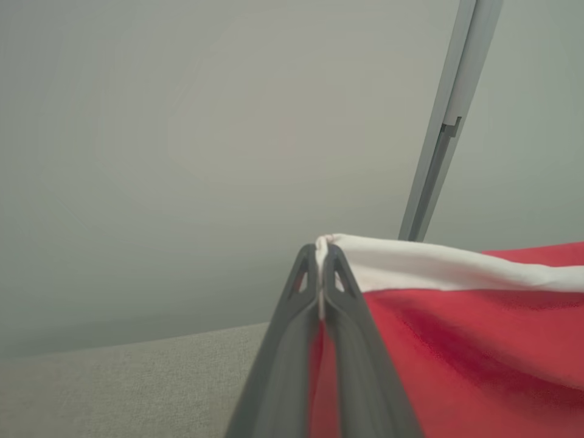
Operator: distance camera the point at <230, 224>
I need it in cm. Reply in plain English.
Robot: The point at <230, 224> lies at roughly 47.5 cm from the camera.
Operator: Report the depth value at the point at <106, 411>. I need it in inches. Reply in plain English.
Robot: The point at <106, 411> has a depth from the camera of 8.2 in.
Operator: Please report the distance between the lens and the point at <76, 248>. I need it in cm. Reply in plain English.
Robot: The point at <76, 248> lies at roughly 43.7 cm from the camera.
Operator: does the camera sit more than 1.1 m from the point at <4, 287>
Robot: no
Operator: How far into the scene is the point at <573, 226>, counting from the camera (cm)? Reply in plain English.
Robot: Relative to the camera, the point at <573, 226> sits at a depth of 69.7 cm.
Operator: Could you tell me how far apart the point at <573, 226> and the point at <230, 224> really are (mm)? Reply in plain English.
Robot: The real-world distance between the point at <573, 226> and the point at <230, 224> is approximately 868 mm.
